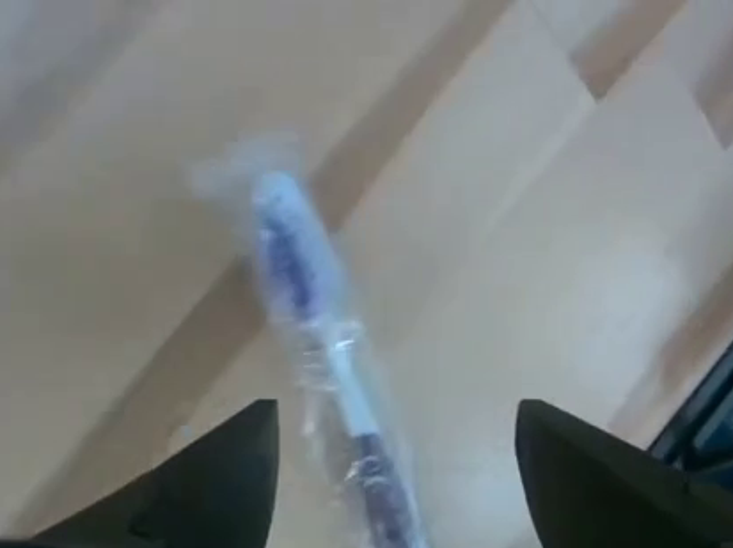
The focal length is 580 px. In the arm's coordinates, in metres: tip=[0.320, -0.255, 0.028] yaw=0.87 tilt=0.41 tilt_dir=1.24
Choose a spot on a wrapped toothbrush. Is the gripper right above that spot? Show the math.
Wrapped toothbrush: at (325, 380)
Going straight down, the gripper lands at: (340, 373)
Offset right in the picture: about -0.003 m
Offset up in the picture: about -0.001 m
Picture right, in the arm's axes = (cos(yaw), sin(yaw)) = (cos(0.87), sin(0.87)) = (0.645, 0.764)
Picture up, in the arm's axes = (-sin(yaw), cos(yaw)) = (-0.764, 0.645)
Move = offset right * picture right + offset up * picture up = -0.003 * (0.645, 0.764) + (-0.001) * (-0.764, 0.645) = (-0.001, -0.003) m
Goal = tip + move = (0.320, -0.255) + (-0.001, -0.003) = (0.319, -0.258) m
Length of the move = sqrt((-0.001)^2 + (-0.003)^2) = 0.003 m
Lined up (within 0.02 m)? 0.003 < 0.02, so yes
